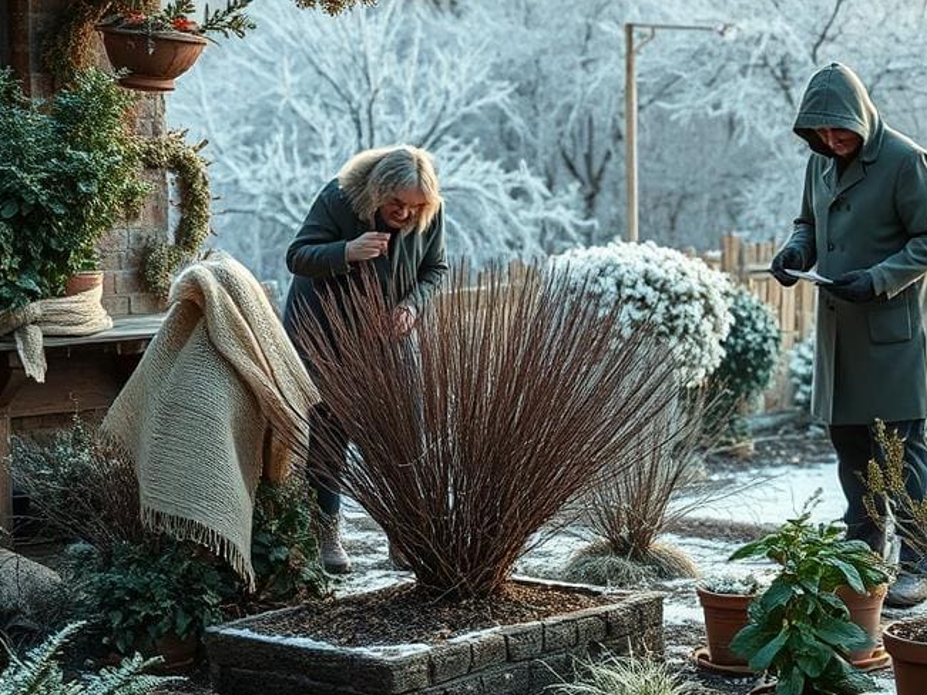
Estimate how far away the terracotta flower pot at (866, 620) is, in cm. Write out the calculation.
Opposite edges: (860, 592), (865, 666)
Actual size ≈ 25.5 cm
Size in the image = √((865 - 860)² + (666 - 592)²) = 74 px
Focal length ≈ 1720 px
Distance from the camera = focal length · actual size / size in the image = 1720 · 25.5 / 74 = 592.7 cm
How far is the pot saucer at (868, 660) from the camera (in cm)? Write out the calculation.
Opposite edges: (853, 666), (889, 654)
Actual size ≈ 13.2 cm
Size in the image = √((889 - 853)² + (666 - 654)²) = 38 px
Distance from the camera = focal length · actual size / size in the image = 1720 · 13.2 / 38 = 597.5 cm
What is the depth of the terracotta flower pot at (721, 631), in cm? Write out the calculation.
Opposite edges: (724, 593), (724, 666)
Actual size ≈ 25.1 cm
Size in the image = 666 - 593 = 73 px
Distance from the camera = focal length · actual size / size in the image = 1720 · 25.1 / 73 = 591.4 cm
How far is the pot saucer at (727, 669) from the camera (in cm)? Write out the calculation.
Opposite edges: (694, 650), (751, 676)
Actual size ≈ 21.7 cm
Size in the image = √((751 - 694)² + (676 - 650)²) = 63 px
Distance from the camera = focal length · actual size / size in the image = 1720 · 21.7 / 63 = 592.4 cm
